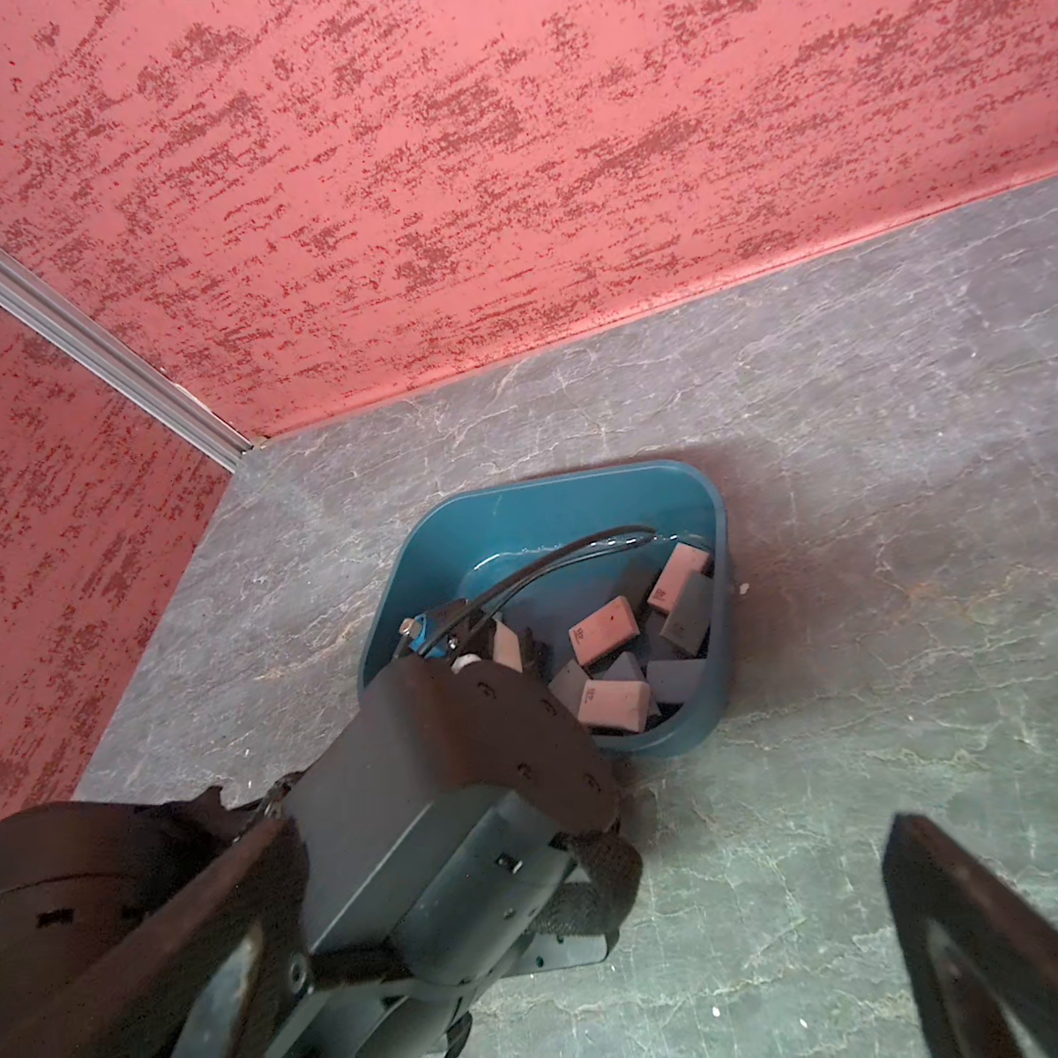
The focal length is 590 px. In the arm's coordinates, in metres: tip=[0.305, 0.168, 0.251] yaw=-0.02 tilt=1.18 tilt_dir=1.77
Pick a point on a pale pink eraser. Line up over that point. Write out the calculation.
Pale pink eraser: pixel (686, 563)
Going straight down, the gripper lands at: (837, 961)
Gap right in the picture ≈ -0.045 m
Gap up in the picture ≈ 0.199 m
Picture right, in the arm's axes = (cos(yaw), sin(yaw)) = (cos(-0.02), sin(-0.02)) = (1.000, -0.020)
Picture up, in the arm's axes = (-sin(yaw), cos(yaw)) = (0.020, 1.000)
Move = gap right * picture right + gap up * picture up = -0.045 * (1.000, -0.020) + 0.199 * (0.020, 1.000) = (-0.041, 0.200) m
Goal = tip + move = (0.305, 0.168) + (-0.041, 0.200) = (0.264, 0.368) m
Distance to move = sqrt((-0.041)^2 + 0.200^2) = 0.204 m
Lined up already (within 0.02 m)? 0.204 >= 0.02, so no
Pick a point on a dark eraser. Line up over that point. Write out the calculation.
Dark eraser: pixel (686, 622)
Going straight down, the gripper lands at: (837, 961)
Gap right in the picture ≈ -0.047 m
Gap up in the picture ≈ 0.157 m
Picture right, in the arm's axes = (cos(yaw), sin(yaw)) = (cos(-0.02), sin(-0.02)) = (1.000, -0.020)
Picture up, in the arm's axes = (-sin(yaw), cos(yaw)) = (0.020, 1.000)
Move = gap right * picture right + gap up * picture up = -0.047 * (1.000, -0.020) + 0.157 * (0.020, 1.000) = (-0.044, 0.158) m
Goal = tip + move = (0.305, 0.168) + (-0.044, 0.158) = (0.261, 0.326) m
Distance to move = sqrt((-0.044)^2 + 0.158^2) = 0.164 m
Lined up already (within 0.02 m)? 0.164 >= 0.02, so no
